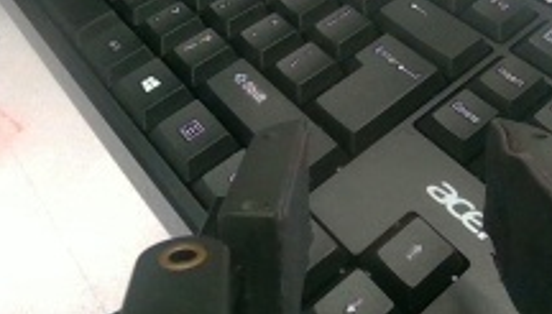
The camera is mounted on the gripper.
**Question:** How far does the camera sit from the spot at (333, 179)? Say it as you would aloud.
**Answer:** fourteen centimetres

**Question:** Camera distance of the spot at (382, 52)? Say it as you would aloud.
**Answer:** sixteen centimetres

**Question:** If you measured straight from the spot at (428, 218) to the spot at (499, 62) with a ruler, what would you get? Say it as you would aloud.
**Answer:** five centimetres

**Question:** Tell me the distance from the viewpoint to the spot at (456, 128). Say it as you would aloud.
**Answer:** fourteen centimetres

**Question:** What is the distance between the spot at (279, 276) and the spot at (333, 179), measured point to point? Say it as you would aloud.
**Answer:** seven centimetres

